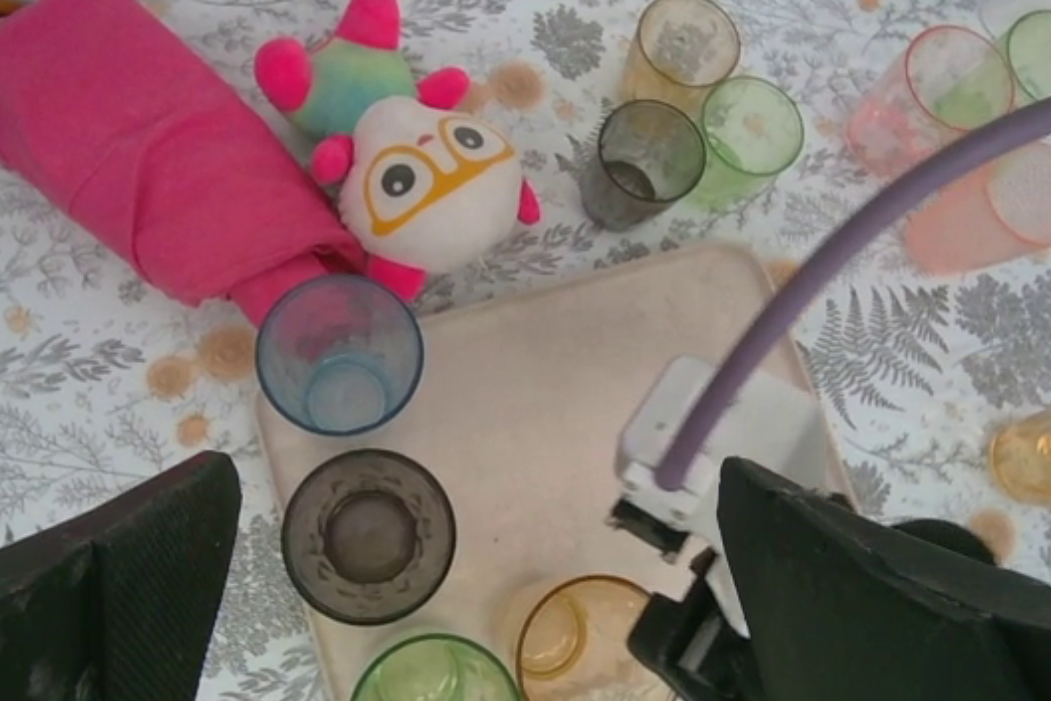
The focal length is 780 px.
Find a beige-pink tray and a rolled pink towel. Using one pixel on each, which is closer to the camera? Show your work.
Beige-pink tray: pixel (536, 393), depth: about 54.2 cm
Rolled pink towel: pixel (140, 132), depth: about 46.9 cm
Comparison: 46.9 < 54.2
Closer: rolled pink towel
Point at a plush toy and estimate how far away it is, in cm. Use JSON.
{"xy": [419, 172], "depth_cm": 48.0}
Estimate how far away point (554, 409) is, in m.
0.54
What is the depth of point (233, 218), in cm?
46.9
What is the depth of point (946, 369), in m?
0.59
